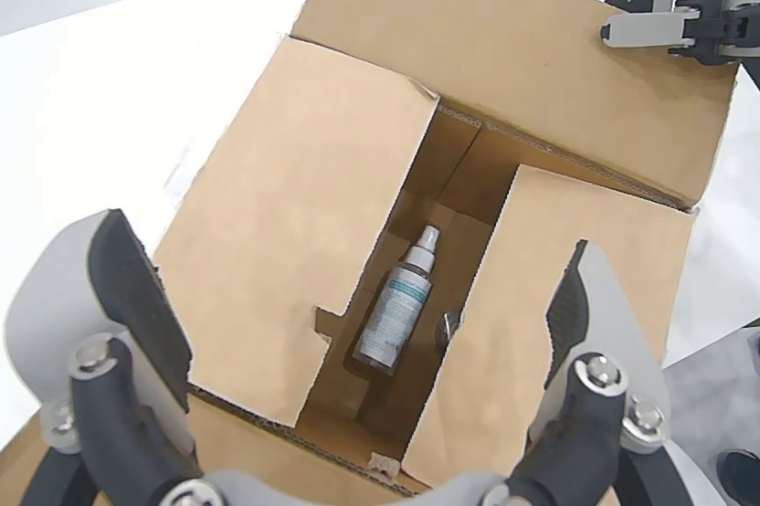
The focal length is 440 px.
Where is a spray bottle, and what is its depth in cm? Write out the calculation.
Position in the image: (395, 304)
Edges: (370, 366), (435, 228)
Span in the image = sqrt((435 - 370)**2 + (366 - 228)**2) = 153 px
Real span ~ 13.5 cm
Distance from the camera = focal length * real span / span in the image = 440 * 13.5 / 153 = 38.8 cm
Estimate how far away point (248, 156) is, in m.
0.276
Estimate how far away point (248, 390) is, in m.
0.237
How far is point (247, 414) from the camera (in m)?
0.236
